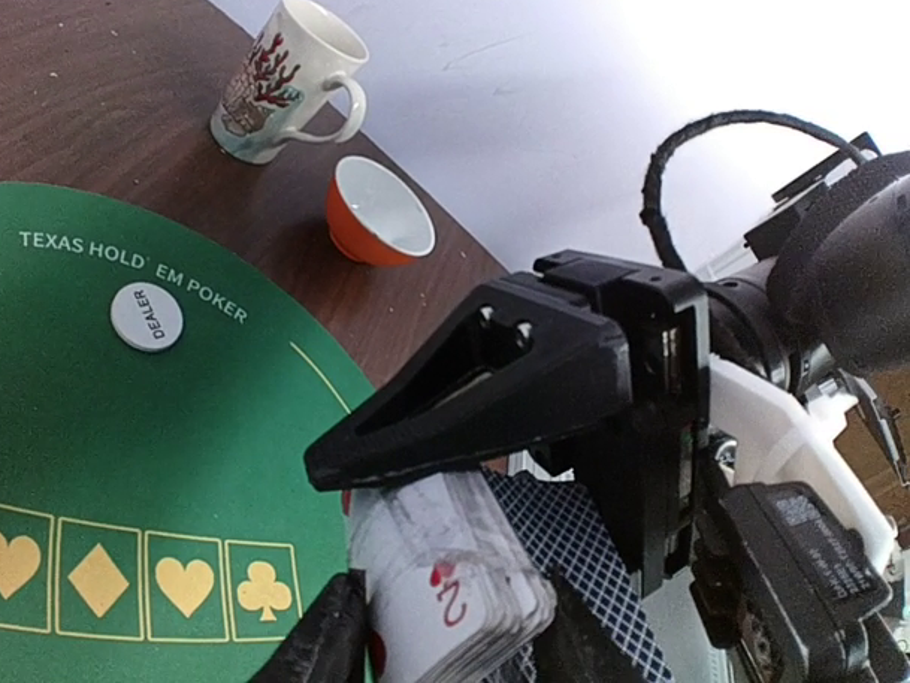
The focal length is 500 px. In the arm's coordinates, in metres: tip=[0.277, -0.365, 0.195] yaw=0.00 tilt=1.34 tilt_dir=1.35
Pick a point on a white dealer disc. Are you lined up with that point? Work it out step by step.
White dealer disc: at (144, 310)
Where the gripper would land, going straight down: (189, 653)
Error right in the image ≈ -0.092 m
Error up in the image ≈ 0.172 m
Image right, in the arm's axes = (cos(yaw), sin(yaw)) = (cos(0.00), sin(0.00)) = (1.000, 0.000)
Image up, in the arm's axes = (-sin(yaw), cos(yaw)) = (0.000, 1.000)
Move = error right × image right + error up × image up = -0.092 × (1.000, 0.000) + 0.172 × (0.000, 1.000) = (-0.092, 0.172) m
Target = tip + move = (0.277, -0.365) + (-0.092, 0.172) = (0.185, -0.193) m
Distance to move = √((-0.092)² + 0.172²) = 0.195 m
Lined up (within 0.02 m)? 0.195 ≥ 0.02, so no
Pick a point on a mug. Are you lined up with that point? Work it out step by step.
Mug: at (304, 56)
Where the gripper would land, going straight down: (189, 653)
Error right in the image ≈ -0.107 m (as if seen from straight overhead; perspective puts the point's pixel right of the landing spot)
Error up in the image ≈ 0.363 m
Image right, in the arm's axes = (cos(yaw), sin(yaw)) = (cos(0.00), sin(0.00)) = (1.000, 0.000)
Image up, in the arm's axes = (-sin(yaw), cos(yaw)) = (0.000, 1.000)
Move = error right × image right + error up × image up = -0.107 × (1.000, 0.000) + 0.363 × (0.000, 1.000) = (-0.107, 0.363) m
Target = tip + move = (0.277, -0.365) + (-0.107, 0.363) = (0.170, -0.002) m
Distance to move = √((-0.107)² + 0.363²) = 0.378 m
Lined up (within 0.02 m)? 0.378 ≥ 0.02, so no
